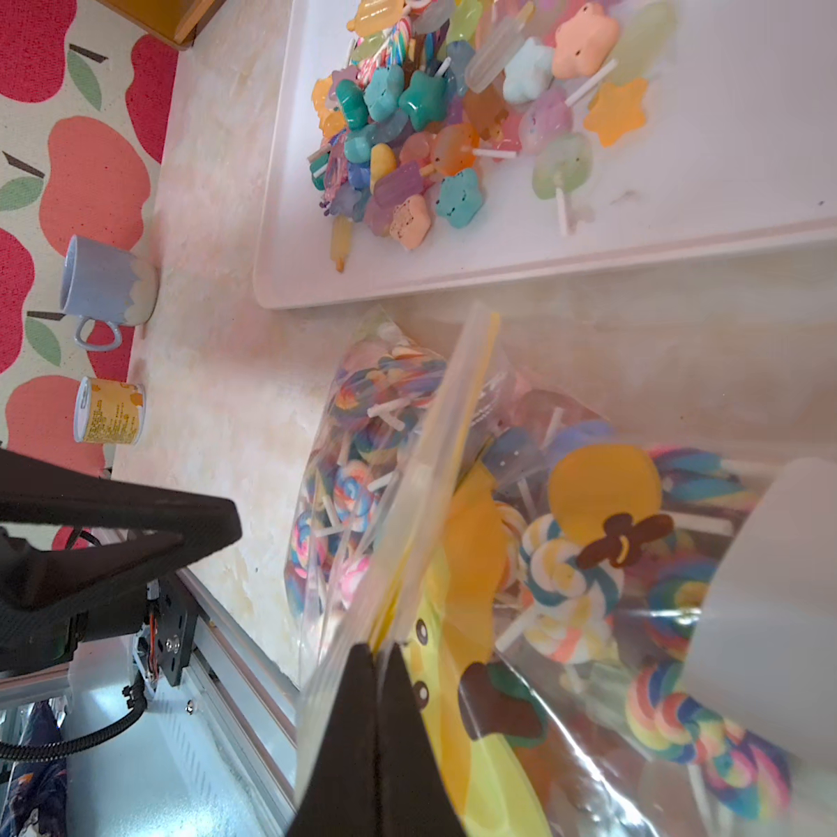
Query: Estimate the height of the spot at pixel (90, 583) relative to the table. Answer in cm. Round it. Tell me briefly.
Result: It's 14 centimeters up.
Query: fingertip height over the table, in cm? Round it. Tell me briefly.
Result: The tips are 10 centimeters up.
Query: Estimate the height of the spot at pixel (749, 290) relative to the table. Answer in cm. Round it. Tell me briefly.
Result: It's 0 centimeters up.
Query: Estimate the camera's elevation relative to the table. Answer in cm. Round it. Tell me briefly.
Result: The camera is at 17 centimeters.
